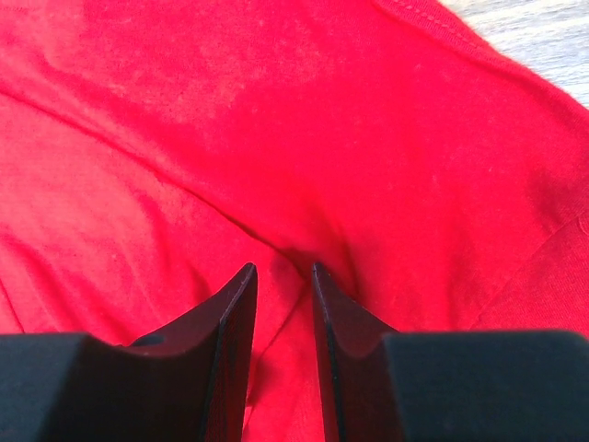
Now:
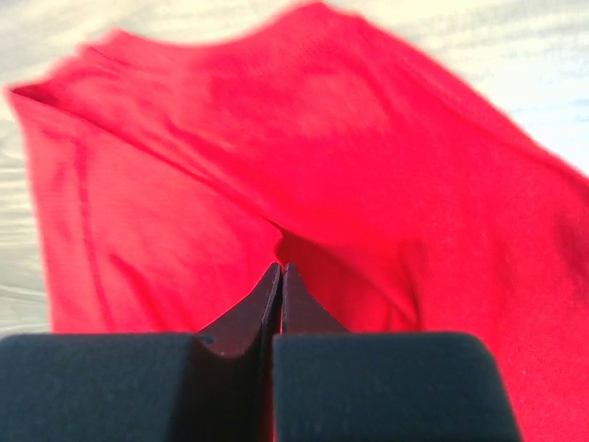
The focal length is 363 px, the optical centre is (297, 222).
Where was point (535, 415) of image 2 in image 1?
hidden
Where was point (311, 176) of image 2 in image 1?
[220, 118]
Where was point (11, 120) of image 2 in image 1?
out of view
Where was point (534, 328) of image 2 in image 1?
[497, 290]
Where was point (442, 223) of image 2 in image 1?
[383, 167]
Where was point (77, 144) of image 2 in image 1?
out of view
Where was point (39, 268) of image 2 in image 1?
out of view
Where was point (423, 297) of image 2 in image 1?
[365, 262]
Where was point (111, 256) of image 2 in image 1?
[4, 236]
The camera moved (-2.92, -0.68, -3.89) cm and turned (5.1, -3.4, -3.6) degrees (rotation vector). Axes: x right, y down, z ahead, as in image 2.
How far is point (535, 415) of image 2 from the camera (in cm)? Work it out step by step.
Match in image 1: hidden, so can't triangulate
Depth ≈ 17.3 cm
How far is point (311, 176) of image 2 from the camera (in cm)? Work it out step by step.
Match in image 1: (220, 118)
Lens distortion: small
Corrected for the turn = (220, 118) rotated by (-5.1, 3.4, 3.6) degrees = (249, 149)
Parallax in x = 249 - 311 = -62 px
Pixels from centre = 249 - 297 = -48 px
Depth = (focal length * move right - pixels from centre * move ahead) / parallax = (363 * (-2.92) - (-48) * (-3.89)) / (-62) = (-1059.96 - 186.72) / (-62) = -1246.68 / (-62) = 20.1 cm
